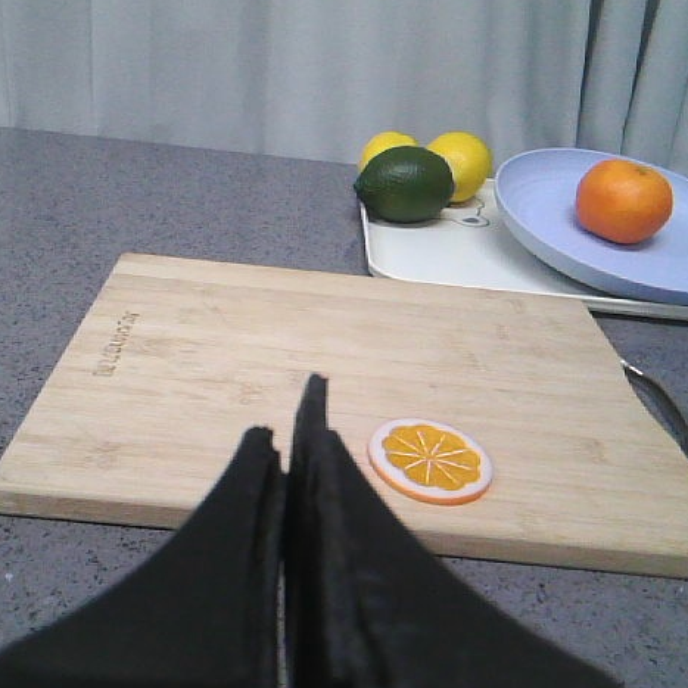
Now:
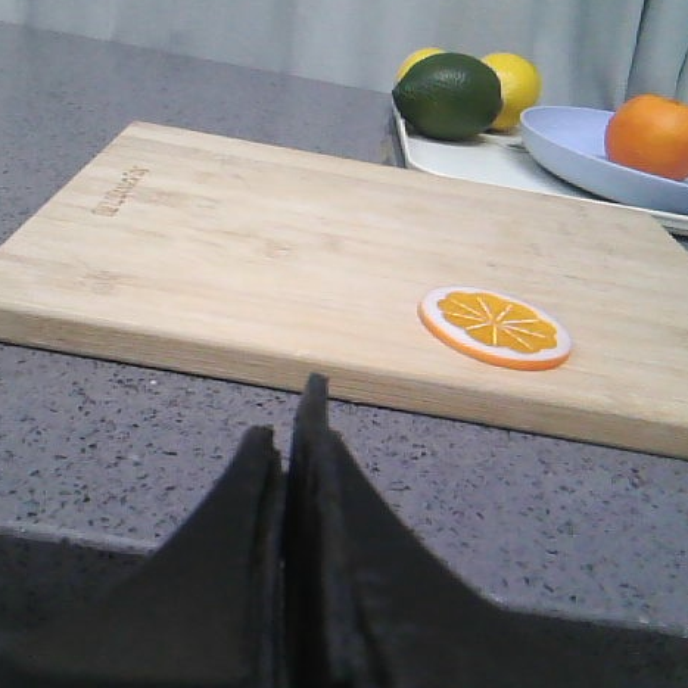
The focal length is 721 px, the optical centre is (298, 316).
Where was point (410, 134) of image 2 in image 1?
[373, 221]
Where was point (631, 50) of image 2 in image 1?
[575, 114]
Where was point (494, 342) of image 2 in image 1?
[426, 481]
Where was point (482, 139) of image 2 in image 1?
[442, 215]
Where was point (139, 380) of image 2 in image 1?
[140, 542]
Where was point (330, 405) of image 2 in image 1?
hidden
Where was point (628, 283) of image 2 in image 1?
[551, 391]
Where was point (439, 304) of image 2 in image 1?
[384, 443]
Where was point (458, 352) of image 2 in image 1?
[398, 492]
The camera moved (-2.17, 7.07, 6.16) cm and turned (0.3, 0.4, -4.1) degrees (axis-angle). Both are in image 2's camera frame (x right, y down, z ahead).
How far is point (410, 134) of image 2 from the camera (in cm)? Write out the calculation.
Match in image 1: (373, 221)
Lens distortion: small
With the camera's turn undone = (373, 221) rotated by (-0.3, -0.4, 4.1) degrees = (374, 230)
Parallax in y = 230 − 134 = 96 px
Pixels from centre = 230 − 316 = -86 px
Depth = (focal length × move down − pixels from centre × move ahead) ÷ parallax = (721 × 7.07 − (-86) × 6.16) ÷ 96 = (5097.47 − (-529.76)) ÷ 96 = 5627.23 ÷ 96 = 58.6 cm
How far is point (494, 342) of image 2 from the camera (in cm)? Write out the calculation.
Match in image 1: (426, 481)
Lens distortion: small
With the camera's turn undone = (426, 481) rotated by (-0.3, -0.4, 4.1) degrees = (409, 493)
Parallax in y = 493 − 342 = 151 px
Pixels from centre = 493 − 316 = 177 px
Depth = (focal length × move down − pixels from centre × move ahead) ÷ parallax = (721 × 7.07 − 177 × 6.16) ÷ 151 = (5097.47 − 1090.32) ÷ 151 = 4007.15 ÷ 151 = 26.5 cm
